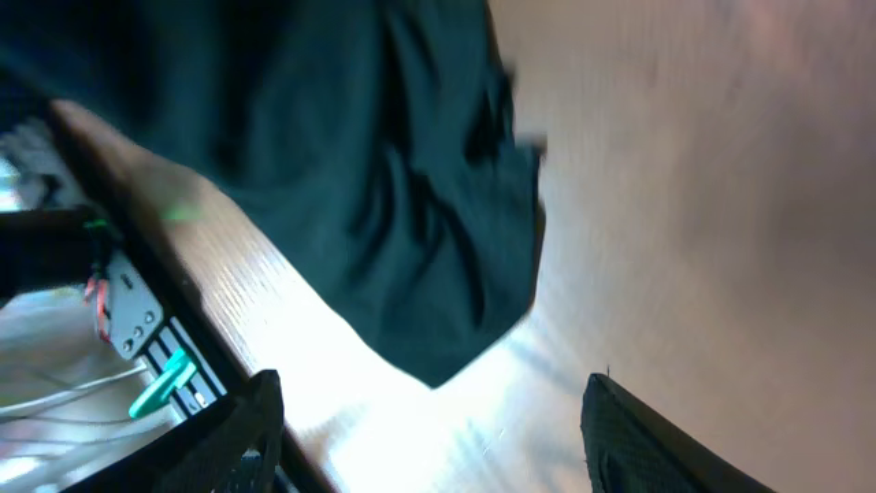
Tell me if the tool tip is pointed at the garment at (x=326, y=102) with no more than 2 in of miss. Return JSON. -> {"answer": false}
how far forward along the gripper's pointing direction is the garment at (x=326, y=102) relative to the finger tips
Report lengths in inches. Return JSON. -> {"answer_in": 9}
